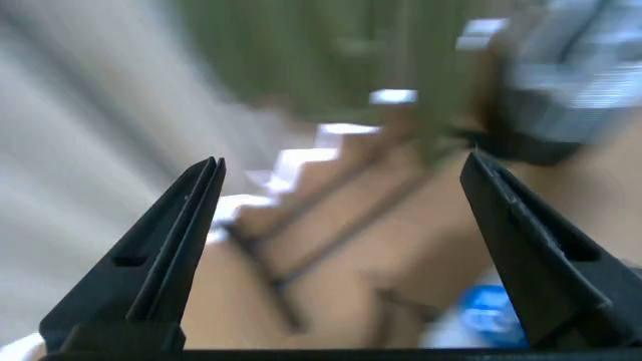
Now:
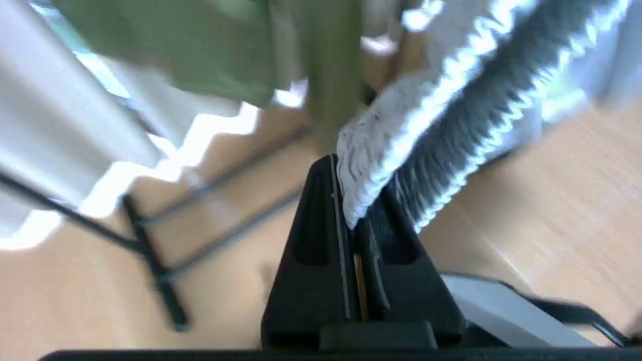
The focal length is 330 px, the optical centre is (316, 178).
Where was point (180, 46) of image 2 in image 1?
[308, 87]
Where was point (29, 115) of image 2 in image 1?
[175, 156]
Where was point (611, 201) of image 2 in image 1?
out of view
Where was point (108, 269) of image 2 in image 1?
[227, 284]
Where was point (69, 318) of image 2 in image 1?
[200, 326]
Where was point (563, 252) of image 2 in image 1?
out of view
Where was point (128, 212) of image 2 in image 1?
[238, 234]
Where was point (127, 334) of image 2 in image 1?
[250, 339]
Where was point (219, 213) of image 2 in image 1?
[316, 229]
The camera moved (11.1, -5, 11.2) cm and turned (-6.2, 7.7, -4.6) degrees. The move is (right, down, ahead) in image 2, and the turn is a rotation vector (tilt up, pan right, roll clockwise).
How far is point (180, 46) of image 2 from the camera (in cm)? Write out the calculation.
In image 1: (308, 87)
Lens distortion: small
With the camera's turn undone = (308, 87) rotated by (6.2, -7.7, 4.6) degrees = (271, 44)
Parallax in x = 271 − 180 = 91 px
Pixels from centre = 271 − 316 = -45 px
Depth = (focal length × move right − pixels from centre × move ahead) / parallax = (330 × 11.1 − (-45) × 11.2) / 91 = (3663 − (-504)) / 91 = 4167 / 91 = 45.8 cm
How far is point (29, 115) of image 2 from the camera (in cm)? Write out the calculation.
In image 1: (175, 156)
Lens distortion: small
With the camera's turn undone = (175, 156) rotated by (6.2, -7.7, 4.6) degrees = (120, 103)
Parallax in x = 120 − 29 = 91 px
Pixels from centre = 120 − 316 = -196 px
Depth = (focal length × move right − pixels from centre × move ahead) / parallax = (330 × 11.1 − (-196) × 11.2) / 91 = (3663 − (-2195.2)) / 91 = 5858.2 / 91 = 64.4 cm
